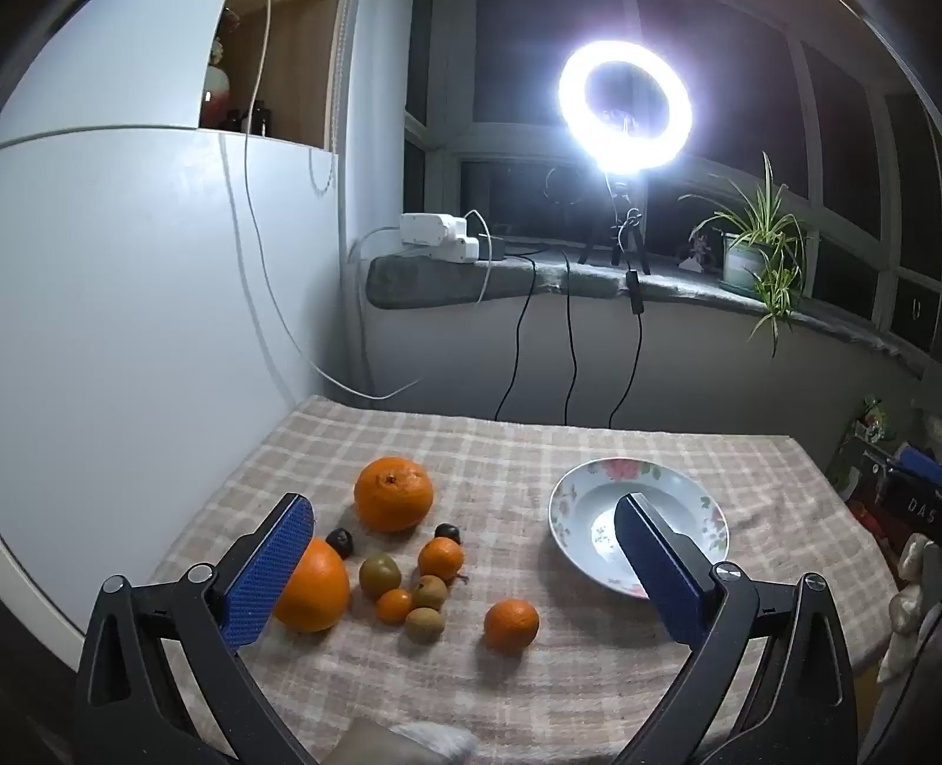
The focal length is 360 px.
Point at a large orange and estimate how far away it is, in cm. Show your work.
Position in the image: (394, 495)
Endpoints: (354, 500), (432, 487)
Size in pixels = √((432 - 354)² + (500 - 487)²) = 79 px
Real size ≈ 7.1 cm
Distance = focal length × real size / size in pixels = 360 × 7.1 / 79 = 32.4 cm
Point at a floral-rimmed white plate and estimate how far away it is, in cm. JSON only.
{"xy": [583, 500], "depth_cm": 32.5}
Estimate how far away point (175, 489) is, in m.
0.27
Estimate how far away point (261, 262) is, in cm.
38.3
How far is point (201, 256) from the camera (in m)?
0.28
